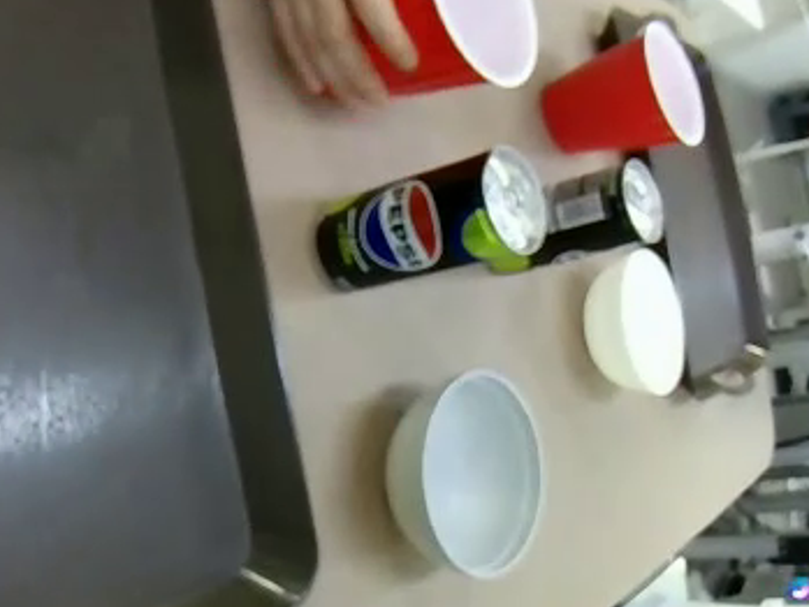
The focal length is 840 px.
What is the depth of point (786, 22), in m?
3.630
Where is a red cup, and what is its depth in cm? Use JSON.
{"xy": [636, 98], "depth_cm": 54.7}
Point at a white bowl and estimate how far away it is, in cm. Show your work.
Location: (467, 452)
Endpoints: (464, 374), (464, 573)
Size in the image = 573 − 374 = 199 px
Physical size ≈ 11.5 cm
Distance from the camera = focal length × physical size ÷ size in the image = 840 × 11.5 ÷ 199 = 48.5 cm
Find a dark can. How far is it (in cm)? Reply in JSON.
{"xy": [478, 209], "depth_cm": 36.7}
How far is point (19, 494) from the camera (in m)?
0.333
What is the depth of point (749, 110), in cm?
401.5
